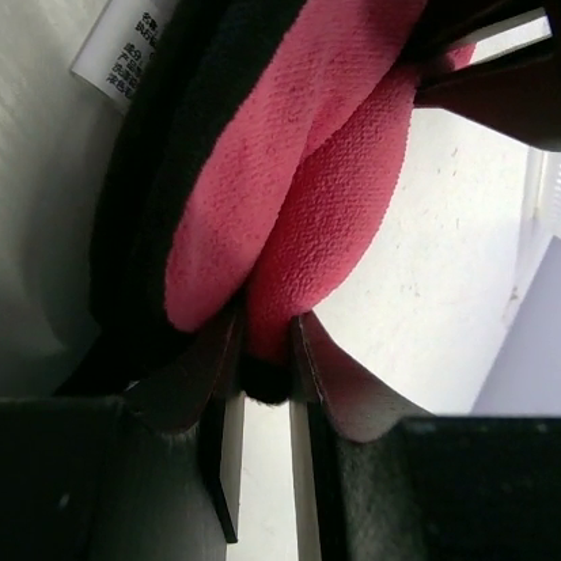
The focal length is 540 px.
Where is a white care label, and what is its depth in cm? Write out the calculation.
Location: (117, 46)
Edge pixels: (98, 88), (149, 1)
Apparent span = √((149 − 98)² + (88 − 1)²) = 101 px
Actual span ≈ 2.0 cm
Distance = focal length × actual span / apparent span = 540 × 2.0 / 101 = 10.7 cm
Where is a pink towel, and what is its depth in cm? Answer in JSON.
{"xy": [300, 144], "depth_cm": 11.7}
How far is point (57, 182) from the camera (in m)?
0.101
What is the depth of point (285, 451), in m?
0.230
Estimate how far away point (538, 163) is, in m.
0.495
